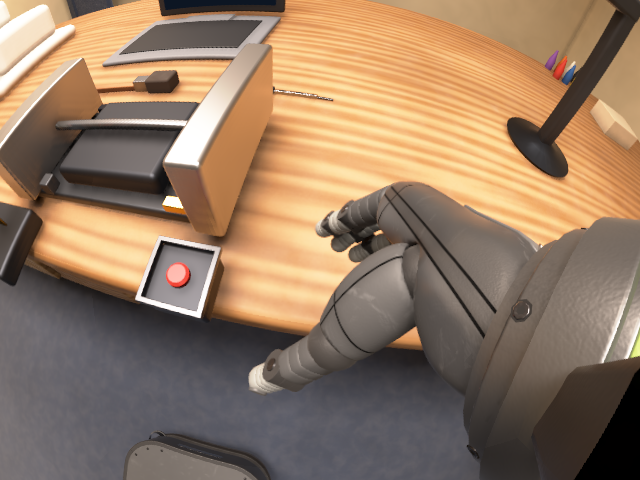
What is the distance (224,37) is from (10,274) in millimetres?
674

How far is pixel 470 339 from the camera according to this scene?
50 mm

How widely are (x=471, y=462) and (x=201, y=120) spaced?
138.0 cm

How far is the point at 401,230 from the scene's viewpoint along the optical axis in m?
0.090

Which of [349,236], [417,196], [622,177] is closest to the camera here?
[417,196]

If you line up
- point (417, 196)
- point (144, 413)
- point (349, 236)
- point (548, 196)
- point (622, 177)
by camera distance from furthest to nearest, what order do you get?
point (144, 413), point (622, 177), point (548, 196), point (349, 236), point (417, 196)

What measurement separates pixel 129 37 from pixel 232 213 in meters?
0.841

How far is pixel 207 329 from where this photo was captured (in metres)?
1.025

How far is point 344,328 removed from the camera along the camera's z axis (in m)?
0.082

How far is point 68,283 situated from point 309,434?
4.120 feet

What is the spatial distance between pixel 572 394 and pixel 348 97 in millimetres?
563

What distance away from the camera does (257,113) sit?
1.136 ft

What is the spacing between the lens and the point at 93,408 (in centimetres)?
78.9

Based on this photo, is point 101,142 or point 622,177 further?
point 622,177

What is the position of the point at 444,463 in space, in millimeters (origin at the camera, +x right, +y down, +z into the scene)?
(486, 872, 836)

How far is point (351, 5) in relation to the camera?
835mm

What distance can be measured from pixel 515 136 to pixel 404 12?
76.6cm

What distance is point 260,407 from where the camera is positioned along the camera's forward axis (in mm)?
910

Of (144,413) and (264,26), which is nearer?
(264,26)

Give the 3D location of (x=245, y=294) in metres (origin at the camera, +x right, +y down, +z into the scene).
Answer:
(-0.082, 0.060, 0.312)

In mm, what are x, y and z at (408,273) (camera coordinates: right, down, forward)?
(23, 9, 75)

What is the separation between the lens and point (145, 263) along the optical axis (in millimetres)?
315

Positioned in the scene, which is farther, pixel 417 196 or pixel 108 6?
pixel 108 6
